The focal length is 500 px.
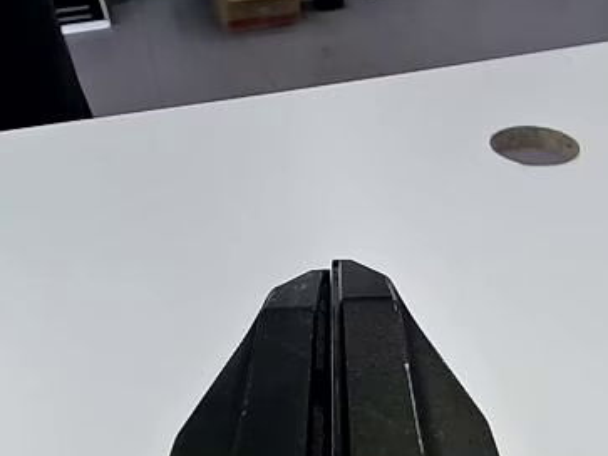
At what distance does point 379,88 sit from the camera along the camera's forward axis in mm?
440

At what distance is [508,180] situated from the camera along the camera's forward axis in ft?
1.07

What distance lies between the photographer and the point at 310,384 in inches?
2.55

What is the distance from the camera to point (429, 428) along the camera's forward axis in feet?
0.19

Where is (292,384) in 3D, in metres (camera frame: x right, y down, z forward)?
(-0.002, 0.020, 0.064)

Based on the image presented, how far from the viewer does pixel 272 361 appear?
0.222 ft

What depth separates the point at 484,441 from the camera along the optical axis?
59 millimetres

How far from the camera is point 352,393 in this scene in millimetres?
62

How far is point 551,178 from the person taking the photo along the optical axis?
326 mm

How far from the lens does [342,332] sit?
0.237ft

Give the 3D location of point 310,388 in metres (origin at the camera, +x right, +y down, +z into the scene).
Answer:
(0.001, 0.021, 0.065)

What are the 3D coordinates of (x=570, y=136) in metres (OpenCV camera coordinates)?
(0.185, -0.063, 0.362)
